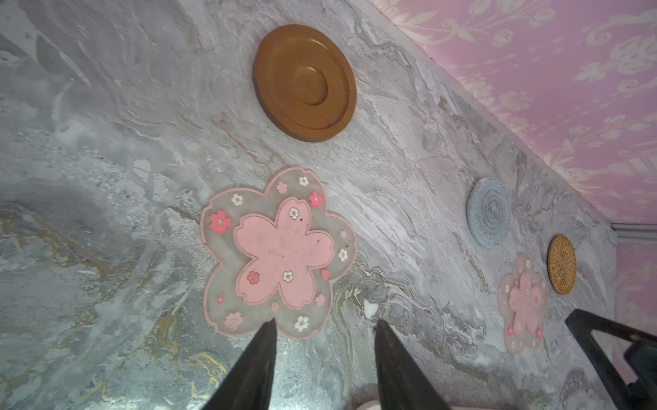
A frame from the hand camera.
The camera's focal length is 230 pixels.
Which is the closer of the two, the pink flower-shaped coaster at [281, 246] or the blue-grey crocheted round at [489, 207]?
pink flower-shaped coaster

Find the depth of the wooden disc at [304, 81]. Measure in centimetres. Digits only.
23.6

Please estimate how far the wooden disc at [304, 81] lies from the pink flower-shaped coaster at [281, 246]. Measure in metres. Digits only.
0.157

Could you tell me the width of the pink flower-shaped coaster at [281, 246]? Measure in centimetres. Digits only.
14.2

